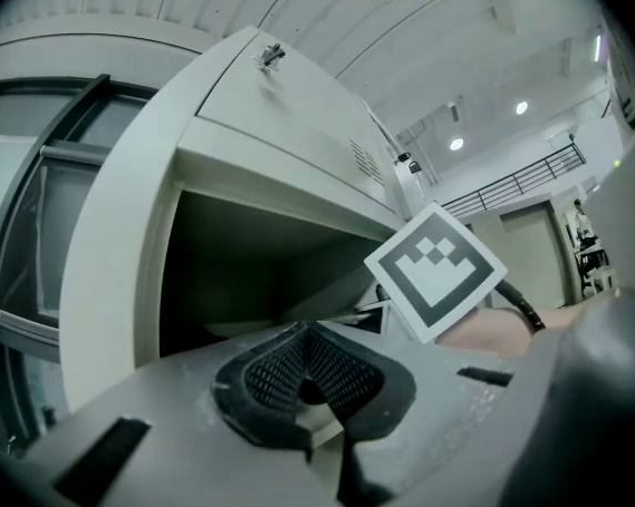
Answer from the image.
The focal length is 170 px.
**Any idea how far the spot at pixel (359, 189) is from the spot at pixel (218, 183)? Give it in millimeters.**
Approximately 141 mm

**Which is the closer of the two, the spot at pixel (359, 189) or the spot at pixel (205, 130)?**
The spot at pixel (205, 130)

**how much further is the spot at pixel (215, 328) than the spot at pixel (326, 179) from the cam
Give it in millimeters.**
Approximately 238 mm

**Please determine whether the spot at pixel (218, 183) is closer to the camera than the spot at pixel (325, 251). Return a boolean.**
True

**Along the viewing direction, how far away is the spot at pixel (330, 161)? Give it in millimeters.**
Approximately 151 mm

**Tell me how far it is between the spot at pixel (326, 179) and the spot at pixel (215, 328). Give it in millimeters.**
Approximately 443 mm

